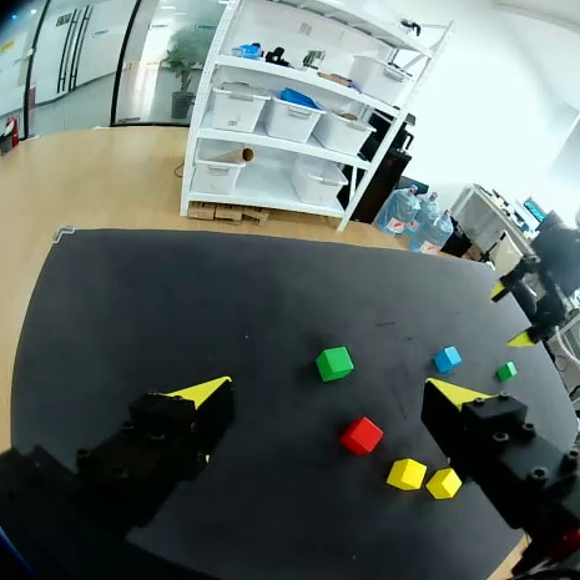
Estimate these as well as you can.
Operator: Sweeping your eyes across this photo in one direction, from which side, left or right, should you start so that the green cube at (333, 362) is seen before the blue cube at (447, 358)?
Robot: left
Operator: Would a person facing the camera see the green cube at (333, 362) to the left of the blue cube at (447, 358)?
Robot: no
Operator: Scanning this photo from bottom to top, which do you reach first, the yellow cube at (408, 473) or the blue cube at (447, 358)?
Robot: the yellow cube
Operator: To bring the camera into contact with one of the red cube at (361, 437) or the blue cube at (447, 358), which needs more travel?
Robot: the blue cube
